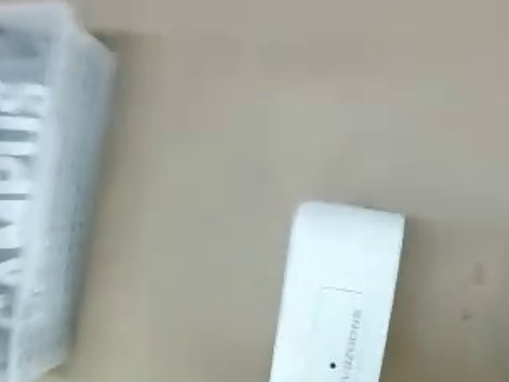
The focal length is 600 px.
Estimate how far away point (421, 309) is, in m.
0.304
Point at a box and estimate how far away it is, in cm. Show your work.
Pixel: (337, 347)
Endpoints: (274, 341), (383, 358)
Size in the image = sqrt((383 - 274)**2 + (358 - 341)**2) = 110 px
Actual size ~ 4.7 cm
Depth = focal length * actual size / size in the image = 600 * 4.7 / 110 = 25.6 cm
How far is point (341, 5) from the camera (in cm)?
30.3
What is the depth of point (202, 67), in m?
0.332
